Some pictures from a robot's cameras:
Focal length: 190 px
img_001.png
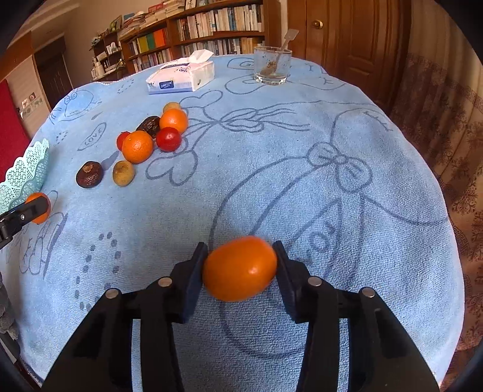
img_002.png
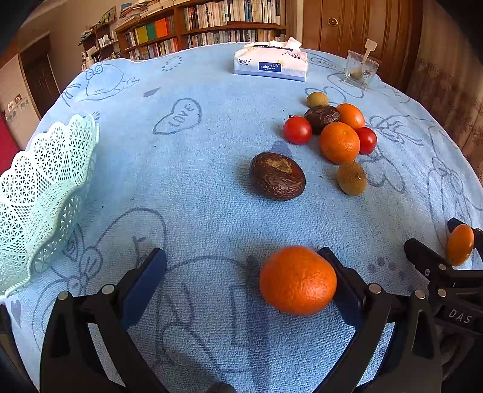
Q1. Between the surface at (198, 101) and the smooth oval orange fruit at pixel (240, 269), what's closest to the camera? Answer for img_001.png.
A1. The smooth oval orange fruit at pixel (240, 269)

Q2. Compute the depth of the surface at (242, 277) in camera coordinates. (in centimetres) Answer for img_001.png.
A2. 8.9cm

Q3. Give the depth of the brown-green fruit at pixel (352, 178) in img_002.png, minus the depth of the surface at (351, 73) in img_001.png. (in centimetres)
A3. -73.9cm

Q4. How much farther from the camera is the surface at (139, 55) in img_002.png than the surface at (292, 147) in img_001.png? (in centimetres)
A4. 103.3cm

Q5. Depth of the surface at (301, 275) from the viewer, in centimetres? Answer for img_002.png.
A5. 7.1cm

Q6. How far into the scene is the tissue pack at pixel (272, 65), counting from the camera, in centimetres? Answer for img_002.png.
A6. 24.8cm

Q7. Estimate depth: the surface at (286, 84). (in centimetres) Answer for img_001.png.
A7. 30.0cm

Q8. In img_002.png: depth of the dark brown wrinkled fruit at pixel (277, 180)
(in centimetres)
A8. 11.6cm

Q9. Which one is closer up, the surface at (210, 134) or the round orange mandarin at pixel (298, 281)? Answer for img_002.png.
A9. The round orange mandarin at pixel (298, 281)

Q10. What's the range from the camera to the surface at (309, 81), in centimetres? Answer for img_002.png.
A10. 26.0cm

